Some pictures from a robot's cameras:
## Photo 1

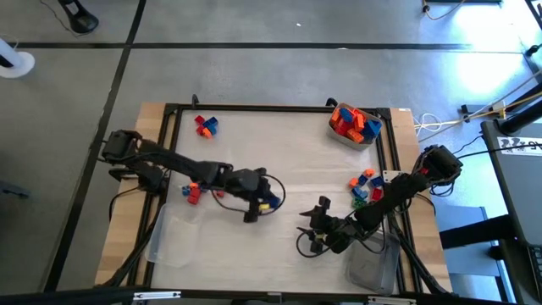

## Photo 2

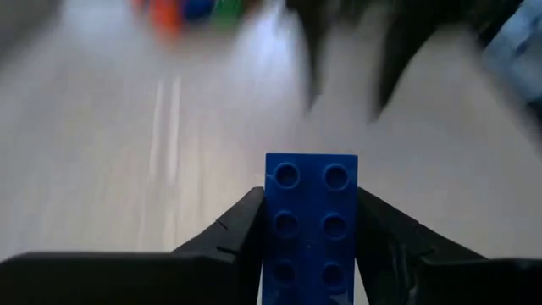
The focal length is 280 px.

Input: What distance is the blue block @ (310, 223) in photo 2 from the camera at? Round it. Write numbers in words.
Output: nine centimetres
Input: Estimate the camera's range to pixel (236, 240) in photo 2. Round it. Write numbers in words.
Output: seven centimetres
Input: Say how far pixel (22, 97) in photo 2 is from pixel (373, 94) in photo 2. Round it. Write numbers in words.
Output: thirty-seven centimetres
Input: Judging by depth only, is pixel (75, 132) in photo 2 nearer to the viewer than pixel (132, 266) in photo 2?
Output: no
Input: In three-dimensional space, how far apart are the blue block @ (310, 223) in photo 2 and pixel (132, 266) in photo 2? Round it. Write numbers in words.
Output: six centimetres
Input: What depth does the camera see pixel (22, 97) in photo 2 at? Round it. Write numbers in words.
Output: twenty-eight centimetres
